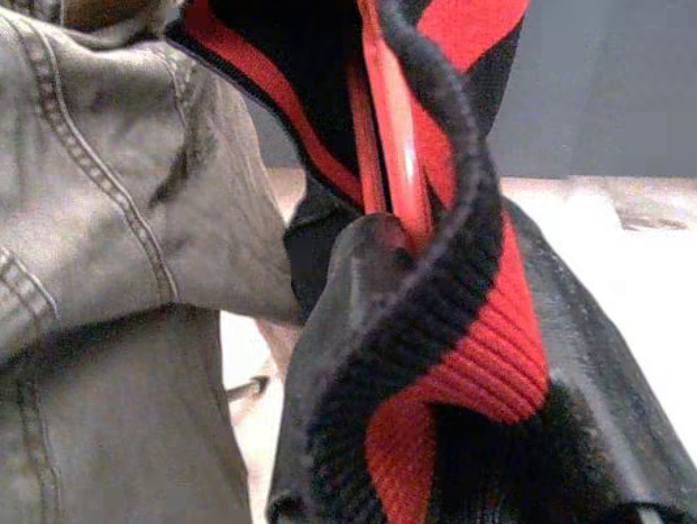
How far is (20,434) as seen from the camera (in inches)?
7.50

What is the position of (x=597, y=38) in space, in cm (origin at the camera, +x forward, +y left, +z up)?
(64.6, -31.5, 28.3)

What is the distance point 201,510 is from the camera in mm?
305

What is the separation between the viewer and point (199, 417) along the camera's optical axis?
0.974 feet

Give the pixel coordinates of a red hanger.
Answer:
[393,128]

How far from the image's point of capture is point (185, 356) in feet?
0.92

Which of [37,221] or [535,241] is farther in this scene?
[37,221]

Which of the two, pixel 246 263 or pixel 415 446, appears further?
pixel 246 263

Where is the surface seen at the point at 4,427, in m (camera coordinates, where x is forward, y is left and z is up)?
(0.185, 0.116, -0.056)

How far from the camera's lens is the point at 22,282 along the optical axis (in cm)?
16.8

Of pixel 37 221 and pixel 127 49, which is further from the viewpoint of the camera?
pixel 127 49

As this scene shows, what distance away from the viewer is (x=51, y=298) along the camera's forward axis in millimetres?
178

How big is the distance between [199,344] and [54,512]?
10.6cm

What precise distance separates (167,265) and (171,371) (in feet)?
0.19

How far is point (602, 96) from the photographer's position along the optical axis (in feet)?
2.30

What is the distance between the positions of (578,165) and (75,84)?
761 millimetres

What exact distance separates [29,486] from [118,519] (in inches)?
2.16

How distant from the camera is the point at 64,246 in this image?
18.5 centimetres
